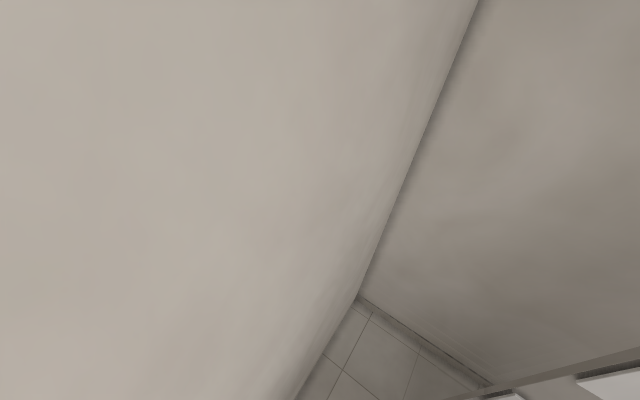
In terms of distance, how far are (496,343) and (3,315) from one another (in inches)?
60.65

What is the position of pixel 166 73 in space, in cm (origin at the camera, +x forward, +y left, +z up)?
(9.3, 5.9, 4.8)

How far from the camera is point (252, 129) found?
143mm

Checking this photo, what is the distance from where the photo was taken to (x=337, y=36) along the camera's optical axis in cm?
17.1

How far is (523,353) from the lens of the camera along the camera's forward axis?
1070mm

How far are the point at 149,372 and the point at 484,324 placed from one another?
4.457ft

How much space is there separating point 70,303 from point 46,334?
0.01 metres

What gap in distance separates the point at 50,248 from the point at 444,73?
736 millimetres

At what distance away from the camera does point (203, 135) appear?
11.8 centimetres

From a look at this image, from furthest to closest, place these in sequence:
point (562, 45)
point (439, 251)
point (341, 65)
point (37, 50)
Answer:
point (439, 251) > point (562, 45) > point (341, 65) > point (37, 50)

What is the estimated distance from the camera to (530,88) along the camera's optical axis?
0.57 metres

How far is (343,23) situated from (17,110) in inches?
6.89

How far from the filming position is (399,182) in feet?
2.74

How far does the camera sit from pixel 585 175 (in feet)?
1.99

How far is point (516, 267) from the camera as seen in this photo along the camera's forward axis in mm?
856

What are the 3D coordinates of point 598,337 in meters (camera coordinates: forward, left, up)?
(0.828, -0.952, -0.470)

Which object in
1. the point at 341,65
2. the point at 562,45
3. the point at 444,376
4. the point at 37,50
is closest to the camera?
the point at 37,50

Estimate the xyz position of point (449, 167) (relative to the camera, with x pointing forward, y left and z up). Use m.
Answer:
(0.791, -0.423, 0.106)

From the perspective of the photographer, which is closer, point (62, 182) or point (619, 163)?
point (62, 182)

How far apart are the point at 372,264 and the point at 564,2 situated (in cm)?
116.2

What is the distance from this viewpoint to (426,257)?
3.540 feet

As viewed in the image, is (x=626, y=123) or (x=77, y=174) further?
(x=626, y=123)

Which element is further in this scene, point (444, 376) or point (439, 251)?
point (444, 376)
